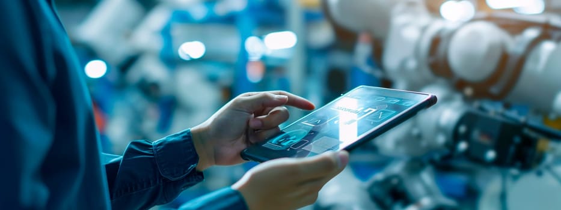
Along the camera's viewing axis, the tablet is 76.8cm out.
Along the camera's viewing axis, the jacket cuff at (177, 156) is 85.1cm out.
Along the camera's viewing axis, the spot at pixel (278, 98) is 85.8cm out.
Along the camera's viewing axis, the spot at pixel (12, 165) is 56.7cm out.
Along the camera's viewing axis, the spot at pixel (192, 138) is 86.2cm out.
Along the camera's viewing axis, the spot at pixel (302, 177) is 65.1cm out.
